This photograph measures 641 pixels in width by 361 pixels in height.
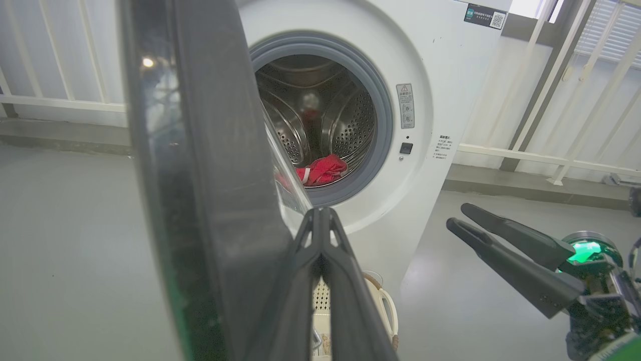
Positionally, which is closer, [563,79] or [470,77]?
[470,77]

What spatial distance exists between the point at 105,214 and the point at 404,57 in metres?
1.106

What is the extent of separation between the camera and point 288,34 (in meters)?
0.386

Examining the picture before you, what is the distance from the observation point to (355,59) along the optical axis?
0.403m

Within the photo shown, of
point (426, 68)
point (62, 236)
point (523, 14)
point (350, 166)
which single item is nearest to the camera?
point (426, 68)

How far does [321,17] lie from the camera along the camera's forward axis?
1.227ft

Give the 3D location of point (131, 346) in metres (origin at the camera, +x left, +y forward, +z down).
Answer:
(0.418, 0.514, 0.377)

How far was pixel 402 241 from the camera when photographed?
0.573 m

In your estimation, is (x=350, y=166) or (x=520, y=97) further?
(x=520, y=97)

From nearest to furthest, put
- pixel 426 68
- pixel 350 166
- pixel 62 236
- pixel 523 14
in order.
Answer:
1. pixel 426 68
2. pixel 350 166
3. pixel 62 236
4. pixel 523 14

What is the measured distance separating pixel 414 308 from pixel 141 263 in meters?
0.804

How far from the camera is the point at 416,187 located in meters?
0.504

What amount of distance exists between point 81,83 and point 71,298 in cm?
114.6

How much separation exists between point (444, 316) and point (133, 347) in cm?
77.0

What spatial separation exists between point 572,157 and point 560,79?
0.485m

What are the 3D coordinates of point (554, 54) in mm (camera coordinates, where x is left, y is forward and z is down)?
(-1203, 1193, -628)

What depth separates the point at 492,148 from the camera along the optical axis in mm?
1429

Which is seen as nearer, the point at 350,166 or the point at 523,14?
the point at 350,166

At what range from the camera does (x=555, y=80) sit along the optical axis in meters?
1.236

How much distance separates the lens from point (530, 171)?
5.031 feet

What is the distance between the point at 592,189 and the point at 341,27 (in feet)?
6.474

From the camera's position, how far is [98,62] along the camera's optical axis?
1125mm

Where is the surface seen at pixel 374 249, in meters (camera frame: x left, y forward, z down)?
(-0.129, 0.584, 0.177)
